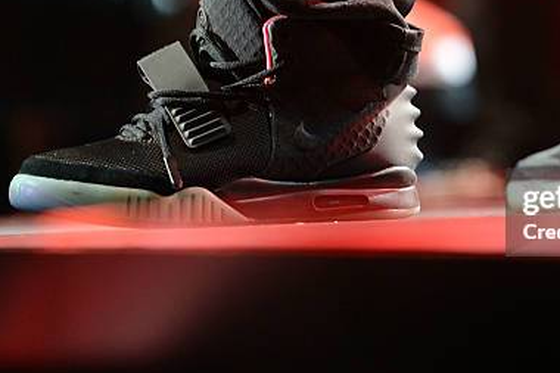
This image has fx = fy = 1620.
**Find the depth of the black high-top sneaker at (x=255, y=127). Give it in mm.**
1224 mm.

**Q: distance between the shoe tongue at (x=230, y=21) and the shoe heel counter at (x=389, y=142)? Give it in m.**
0.154 m.

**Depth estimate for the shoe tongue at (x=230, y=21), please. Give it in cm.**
124.2 cm.

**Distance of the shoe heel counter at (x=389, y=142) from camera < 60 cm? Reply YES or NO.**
NO.

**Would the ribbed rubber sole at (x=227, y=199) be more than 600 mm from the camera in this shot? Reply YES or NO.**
YES.

